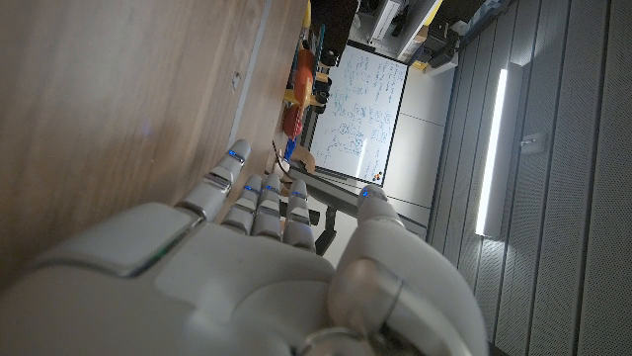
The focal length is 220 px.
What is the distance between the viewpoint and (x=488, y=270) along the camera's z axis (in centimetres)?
154.6

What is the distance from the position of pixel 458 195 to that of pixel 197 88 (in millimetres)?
2326

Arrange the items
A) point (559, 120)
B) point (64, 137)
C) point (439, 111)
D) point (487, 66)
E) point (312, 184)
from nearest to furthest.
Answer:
point (64, 137) → point (312, 184) → point (559, 120) → point (487, 66) → point (439, 111)

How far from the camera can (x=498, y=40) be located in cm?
195.7

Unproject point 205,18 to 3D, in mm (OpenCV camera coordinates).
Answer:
(-71, -102, 147)

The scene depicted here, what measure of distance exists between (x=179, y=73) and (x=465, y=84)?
9.273 ft

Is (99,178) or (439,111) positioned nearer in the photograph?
(99,178)

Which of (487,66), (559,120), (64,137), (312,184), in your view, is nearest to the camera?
(64,137)

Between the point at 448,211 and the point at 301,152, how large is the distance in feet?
4.814

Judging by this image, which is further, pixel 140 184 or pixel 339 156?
pixel 339 156

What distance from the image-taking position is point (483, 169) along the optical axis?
1790 millimetres

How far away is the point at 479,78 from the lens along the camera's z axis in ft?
6.809

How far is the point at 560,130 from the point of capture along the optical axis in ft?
4.263

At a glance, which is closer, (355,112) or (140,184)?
(140,184)

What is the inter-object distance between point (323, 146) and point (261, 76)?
5.845ft

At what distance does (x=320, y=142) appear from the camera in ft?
6.774

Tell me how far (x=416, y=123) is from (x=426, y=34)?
754 mm

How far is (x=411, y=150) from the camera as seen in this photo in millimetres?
2330

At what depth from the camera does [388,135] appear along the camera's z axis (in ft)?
6.904

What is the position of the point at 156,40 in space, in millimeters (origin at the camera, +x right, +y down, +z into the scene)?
(-78, -67, 111)

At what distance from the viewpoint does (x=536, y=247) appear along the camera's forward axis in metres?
1.283

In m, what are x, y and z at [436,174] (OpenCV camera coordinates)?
(1.341, -0.087, 2.343)

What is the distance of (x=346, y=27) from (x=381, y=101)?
1.605 meters
